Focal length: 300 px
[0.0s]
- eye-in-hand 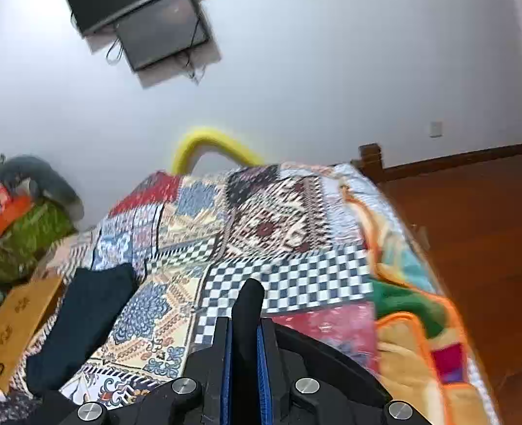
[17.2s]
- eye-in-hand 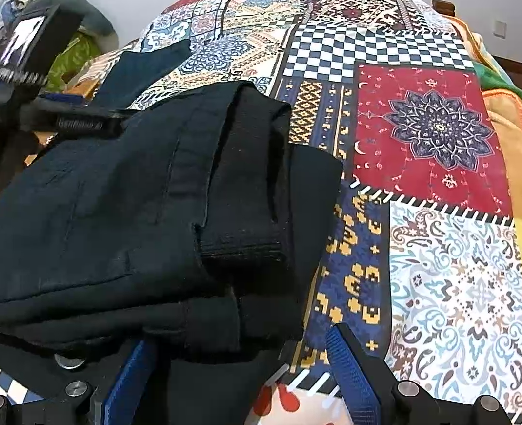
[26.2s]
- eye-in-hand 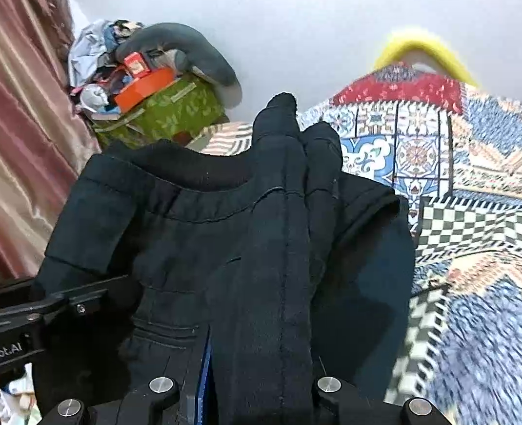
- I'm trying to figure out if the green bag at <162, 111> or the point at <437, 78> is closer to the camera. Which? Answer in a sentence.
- The green bag at <162, 111> and the point at <437, 78> differ in depth, and the closer of them is the point at <437, 78>.
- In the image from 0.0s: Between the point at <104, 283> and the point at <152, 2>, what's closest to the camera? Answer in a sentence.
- Between the point at <104, 283> and the point at <152, 2>, the one more in the foreground is the point at <104, 283>.
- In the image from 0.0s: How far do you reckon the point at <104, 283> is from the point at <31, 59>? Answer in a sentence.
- A straight line from the point at <104, 283> to the point at <31, 59> would be 150.8 cm long.
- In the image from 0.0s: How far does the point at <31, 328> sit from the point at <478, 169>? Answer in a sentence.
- A string stretched from the point at <478, 169> to the point at <31, 328> would measure 224.3 cm.
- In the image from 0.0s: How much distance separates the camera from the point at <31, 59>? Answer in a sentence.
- The range from the camera to the point at <31, 59> is 117.3 cm.
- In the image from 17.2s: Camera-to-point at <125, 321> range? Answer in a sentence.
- Relative to the camera, the point at <125, 321> sits at a depth of 9.7 cm.
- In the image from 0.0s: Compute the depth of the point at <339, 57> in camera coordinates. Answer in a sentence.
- The depth of the point at <339, 57> is 130.9 cm.
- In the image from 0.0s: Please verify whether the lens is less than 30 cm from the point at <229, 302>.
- no
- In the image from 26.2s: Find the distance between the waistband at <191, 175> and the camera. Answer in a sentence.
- The waistband at <191, 175> appears at a camera distance of 19.6 cm.
